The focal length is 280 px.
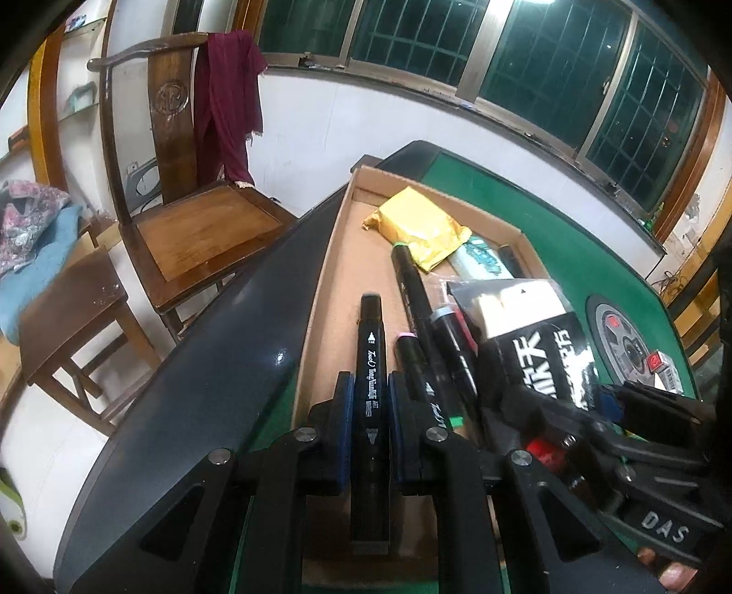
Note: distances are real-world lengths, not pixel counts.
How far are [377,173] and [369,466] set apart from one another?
0.793 feet

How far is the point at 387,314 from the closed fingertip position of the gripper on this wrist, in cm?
6.2

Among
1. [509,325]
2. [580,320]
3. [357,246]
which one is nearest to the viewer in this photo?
[509,325]

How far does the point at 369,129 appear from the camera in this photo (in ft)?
3.672

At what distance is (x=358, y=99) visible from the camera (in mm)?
1028

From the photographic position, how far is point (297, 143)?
4.129 feet

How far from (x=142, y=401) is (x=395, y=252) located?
19.8cm

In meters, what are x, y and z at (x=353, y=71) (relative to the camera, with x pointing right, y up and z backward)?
(-0.067, 1.143, -0.981)

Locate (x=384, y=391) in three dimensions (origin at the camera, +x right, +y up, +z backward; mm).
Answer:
(7, -33, -113)

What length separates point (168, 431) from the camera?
10.7 centimetres

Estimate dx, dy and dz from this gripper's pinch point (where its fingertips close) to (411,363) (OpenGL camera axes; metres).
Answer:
(0.023, 0.007, -0.014)

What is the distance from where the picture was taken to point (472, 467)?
0.061m

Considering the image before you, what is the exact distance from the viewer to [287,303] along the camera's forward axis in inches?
7.08

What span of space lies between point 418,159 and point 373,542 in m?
0.535

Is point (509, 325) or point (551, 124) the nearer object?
point (509, 325)

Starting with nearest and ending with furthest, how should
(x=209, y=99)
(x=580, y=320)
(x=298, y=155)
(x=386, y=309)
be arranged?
(x=386, y=309), (x=580, y=320), (x=209, y=99), (x=298, y=155)

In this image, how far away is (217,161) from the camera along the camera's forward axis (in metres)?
0.678

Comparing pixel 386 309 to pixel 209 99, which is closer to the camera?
pixel 386 309

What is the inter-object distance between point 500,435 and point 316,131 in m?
1.473

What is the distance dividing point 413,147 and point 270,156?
3.878 ft

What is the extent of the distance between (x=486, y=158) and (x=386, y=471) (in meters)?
1.315

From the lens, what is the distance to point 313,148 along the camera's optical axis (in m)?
1.260

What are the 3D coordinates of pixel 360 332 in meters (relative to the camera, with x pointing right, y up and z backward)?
(-0.004, -0.012, -0.147)

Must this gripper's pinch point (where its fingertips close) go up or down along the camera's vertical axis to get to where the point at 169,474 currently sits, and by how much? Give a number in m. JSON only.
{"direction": "down", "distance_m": 0.045}

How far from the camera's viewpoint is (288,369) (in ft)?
0.494

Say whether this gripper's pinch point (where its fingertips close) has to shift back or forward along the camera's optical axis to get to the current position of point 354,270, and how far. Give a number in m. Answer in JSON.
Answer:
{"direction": "forward", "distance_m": 0.069}

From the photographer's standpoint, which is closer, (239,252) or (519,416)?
(519,416)
